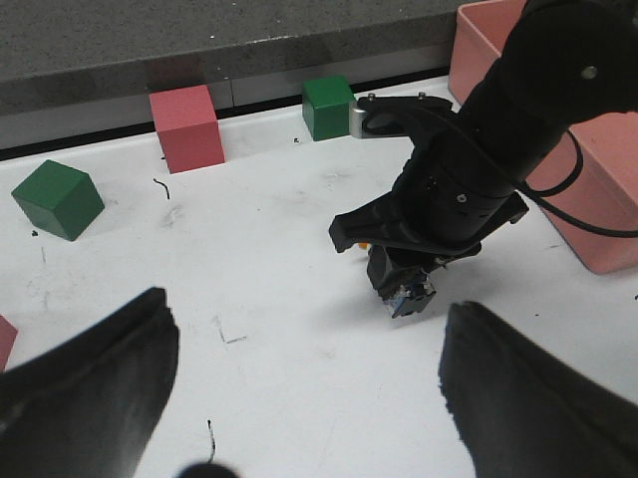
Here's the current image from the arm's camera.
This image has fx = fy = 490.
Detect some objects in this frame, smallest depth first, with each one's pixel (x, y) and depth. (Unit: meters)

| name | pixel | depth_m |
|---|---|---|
| pink box | [8, 334] | 0.387 |
| pink box | [605, 194] | 0.401 |
| green cube | [61, 200] | 0.427 |
| pink box | [185, 119] | 0.477 |
| green cube | [325, 101] | 0.517 |

